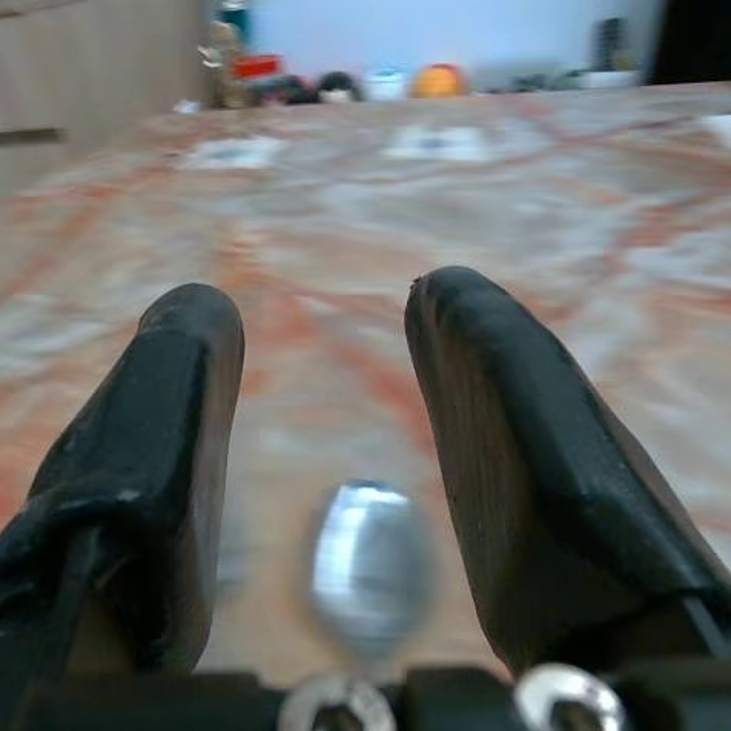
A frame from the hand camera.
Prompt: the spoon bowl at [367, 567] how wide
No need to be exact. Answer in a sentence.
Response: I'd put it at 4 centimeters.

Prompt: How far back from the lens is the spoon bowl at [367, 567]? No need to be exact. Tell me briefly.
Response: About 19 centimeters.

